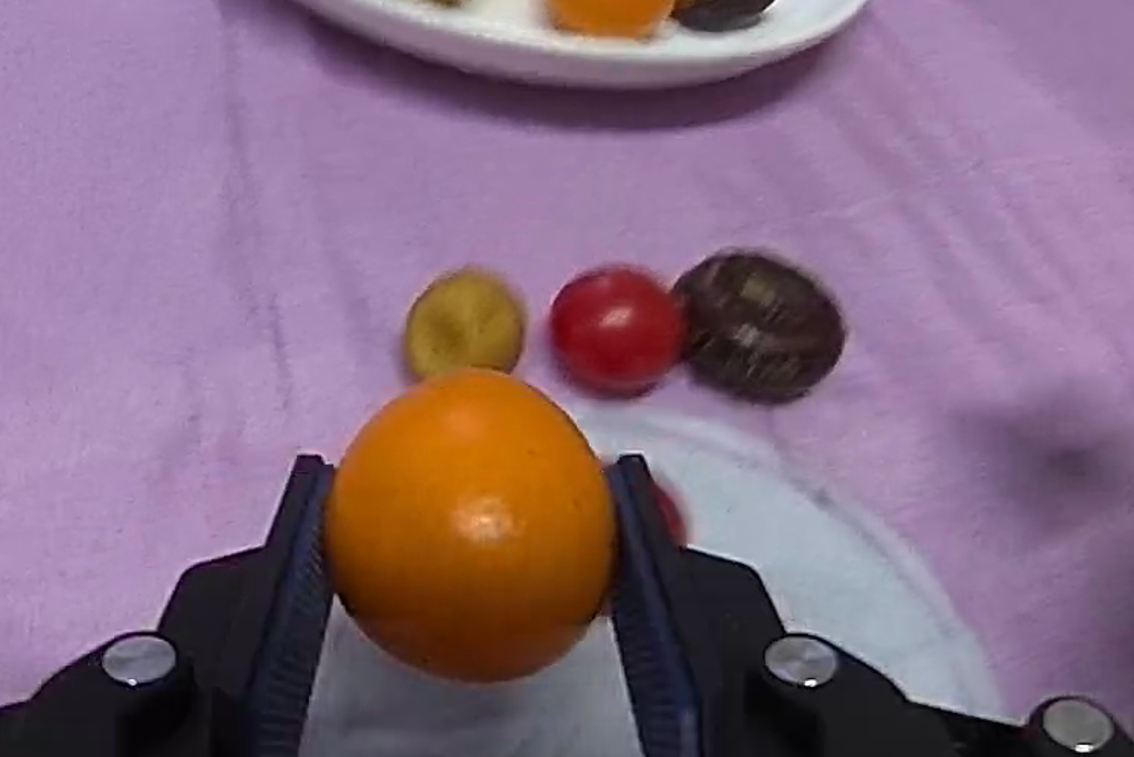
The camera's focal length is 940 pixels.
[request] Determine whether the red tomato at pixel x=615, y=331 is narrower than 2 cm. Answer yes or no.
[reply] no
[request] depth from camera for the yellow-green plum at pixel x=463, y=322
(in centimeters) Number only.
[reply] 19.1
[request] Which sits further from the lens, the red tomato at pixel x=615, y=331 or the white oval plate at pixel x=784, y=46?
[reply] white oval plate
